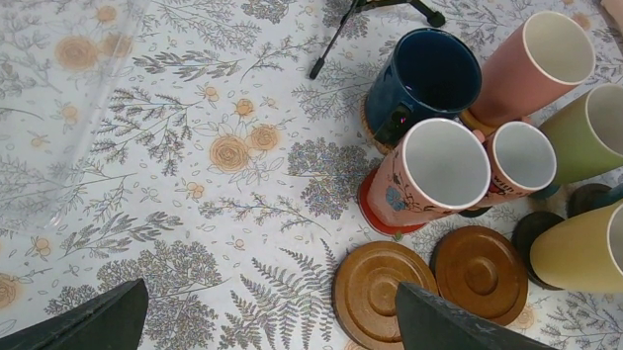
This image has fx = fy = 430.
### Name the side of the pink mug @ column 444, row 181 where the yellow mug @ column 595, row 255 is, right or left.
right

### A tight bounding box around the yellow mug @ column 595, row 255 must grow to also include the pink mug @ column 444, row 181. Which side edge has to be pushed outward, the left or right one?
left

